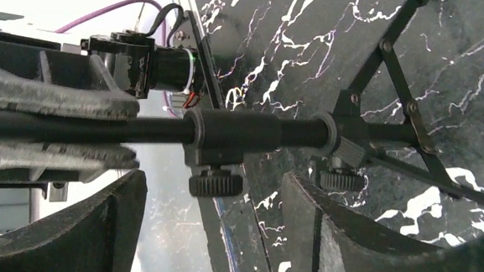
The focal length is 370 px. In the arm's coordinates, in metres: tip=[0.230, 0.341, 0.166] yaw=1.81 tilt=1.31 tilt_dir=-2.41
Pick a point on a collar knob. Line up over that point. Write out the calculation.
Collar knob: at (215, 180)
Spot straight below the gripper: (212, 176)
Gap right in the image ≈ 0.009 m
Gap up in the image ≈ -0.001 m
Image right, in the arm's axes = (cos(yaw), sin(yaw)) = (cos(1.81), sin(1.81)) = (-0.237, 0.972)
Image up, in the arm's axes = (-sin(yaw), cos(yaw)) = (-0.972, -0.237)
Move = gap right * image right + gap up * image up = 0.009 * (-0.237, 0.972) + (-0.001) * (-0.972, -0.237) = (-0.001, 0.009) m
New position = tip + move = (0.230, 0.341) + (-0.001, 0.009) = (0.229, 0.350) m
Length of the move = sqrt((-0.001)^2 + 0.009^2) = 0.009 m
Lined up before moving (within 0.02 m)? 0.009 < 0.02, so yes
